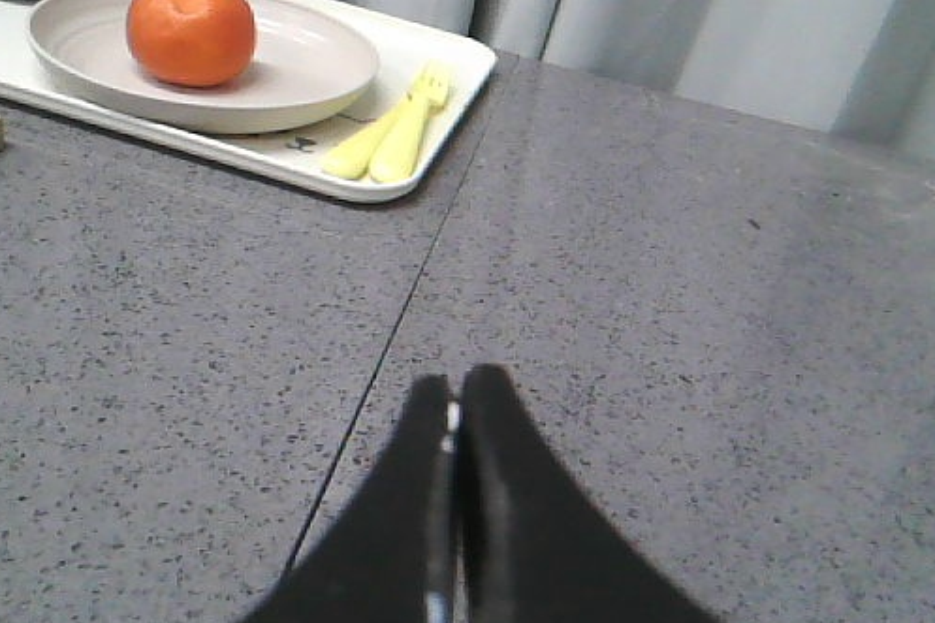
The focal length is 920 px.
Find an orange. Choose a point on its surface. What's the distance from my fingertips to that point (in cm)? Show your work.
Where the fingertips would meet: at (470, 439), depth ≈ 11.7 cm
Orange: at (189, 25), depth ≈ 49.6 cm
Forward = object depth - fingertip depth = 49.6 - 11.7 = 37.9 cm
Right of the fingertips ≈ -14.9 cm
Down from the fingertips ≈ -12.0 cm
Straight-line distance = sqrt(forward^2 + right^2 + down^2) = sqrt(37.9^2 + (-14.9)^2 + (-12.0)^2) = 42.5 cm
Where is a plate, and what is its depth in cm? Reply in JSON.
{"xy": [315, 66], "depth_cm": 58.8}
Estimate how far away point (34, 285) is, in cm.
35.6
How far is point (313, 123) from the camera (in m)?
0.525
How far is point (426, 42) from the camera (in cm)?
68.4
